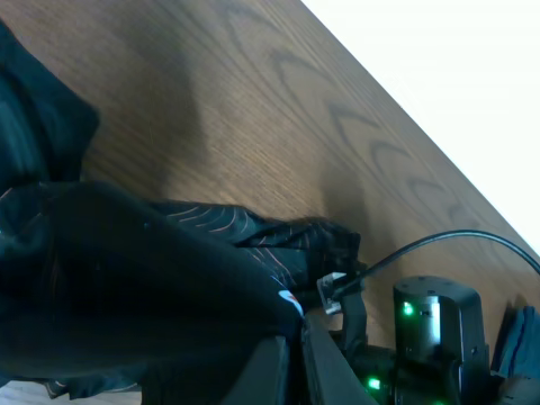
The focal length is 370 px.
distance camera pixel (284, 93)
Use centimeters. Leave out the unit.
46.5

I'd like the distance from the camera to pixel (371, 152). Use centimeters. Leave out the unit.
55.4

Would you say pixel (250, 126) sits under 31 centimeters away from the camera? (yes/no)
no

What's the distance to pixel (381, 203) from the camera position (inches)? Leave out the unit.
22.1

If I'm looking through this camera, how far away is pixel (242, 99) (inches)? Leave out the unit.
17.0

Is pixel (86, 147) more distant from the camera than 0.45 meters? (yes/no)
no

